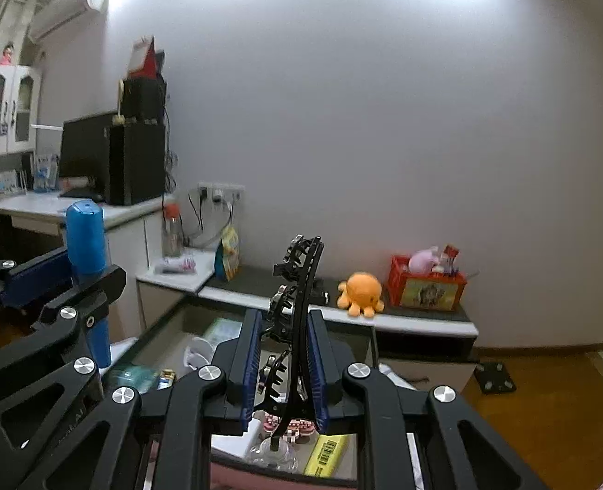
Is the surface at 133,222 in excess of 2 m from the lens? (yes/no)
No

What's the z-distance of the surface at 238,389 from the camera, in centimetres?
7.1 cm

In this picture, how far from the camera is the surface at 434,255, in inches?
44.4 in

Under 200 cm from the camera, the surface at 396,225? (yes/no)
Yes

